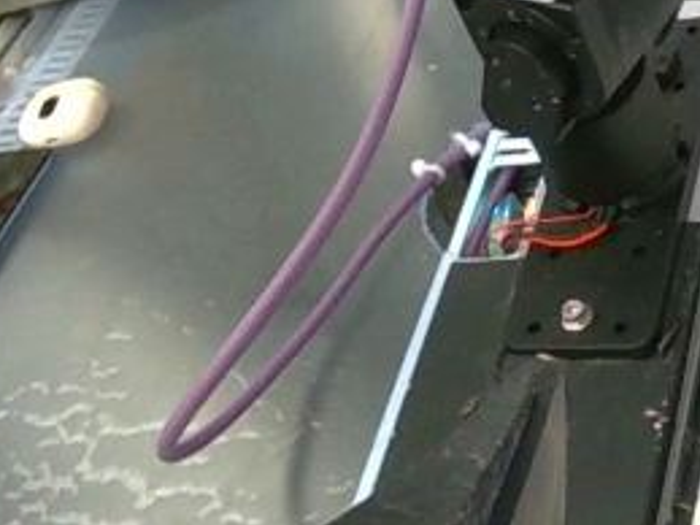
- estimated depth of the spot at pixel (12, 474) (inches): 24
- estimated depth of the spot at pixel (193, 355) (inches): 24
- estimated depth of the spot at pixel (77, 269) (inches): 27
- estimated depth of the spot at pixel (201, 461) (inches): 22
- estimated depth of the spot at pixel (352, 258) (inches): 23
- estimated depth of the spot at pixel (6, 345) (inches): 27
